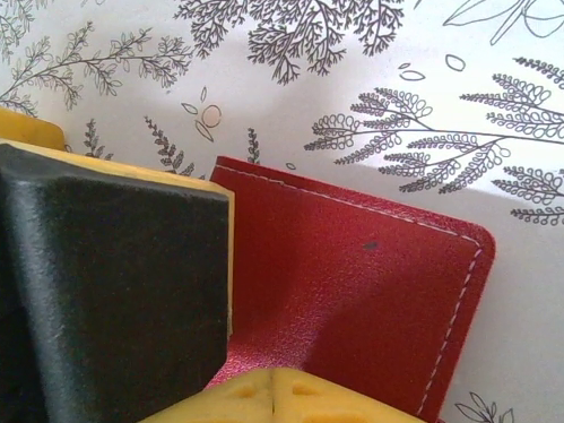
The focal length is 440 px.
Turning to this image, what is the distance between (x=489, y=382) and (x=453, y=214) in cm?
3.9

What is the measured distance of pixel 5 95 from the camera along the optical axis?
0.634 ft

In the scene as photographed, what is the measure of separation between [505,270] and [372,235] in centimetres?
3.0

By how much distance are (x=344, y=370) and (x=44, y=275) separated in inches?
3.03

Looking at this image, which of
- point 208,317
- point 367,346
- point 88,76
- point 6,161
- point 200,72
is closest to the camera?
point 6,161

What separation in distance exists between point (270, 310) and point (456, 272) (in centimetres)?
4.7

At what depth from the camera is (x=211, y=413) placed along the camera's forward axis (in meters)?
0.070

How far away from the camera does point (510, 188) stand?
101mm

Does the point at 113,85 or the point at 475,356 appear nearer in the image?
the point at 475,356

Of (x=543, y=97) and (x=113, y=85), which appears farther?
(x=113, y=85)

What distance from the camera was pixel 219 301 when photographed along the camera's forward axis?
8.7 cm

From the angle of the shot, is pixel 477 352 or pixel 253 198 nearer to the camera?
pixel 477 352

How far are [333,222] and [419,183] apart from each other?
23 millimetres

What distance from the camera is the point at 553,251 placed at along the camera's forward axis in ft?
0.316

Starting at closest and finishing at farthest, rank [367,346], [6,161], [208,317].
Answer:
[6,161] → [208,317] → [367,346]

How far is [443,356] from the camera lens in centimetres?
10.0

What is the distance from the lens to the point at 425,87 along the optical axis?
112 millimetres

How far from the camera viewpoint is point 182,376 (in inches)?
3.27

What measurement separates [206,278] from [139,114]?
0.095 meters

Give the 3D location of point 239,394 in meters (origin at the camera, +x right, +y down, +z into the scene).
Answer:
(-0.008, 0.033, 0.078)

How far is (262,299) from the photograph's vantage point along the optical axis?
0.389 feet

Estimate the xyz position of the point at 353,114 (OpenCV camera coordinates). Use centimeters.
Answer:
(1.9, -2.6, 12.0)

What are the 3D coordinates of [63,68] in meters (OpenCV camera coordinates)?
(-0.089, -0.058, 0.177)
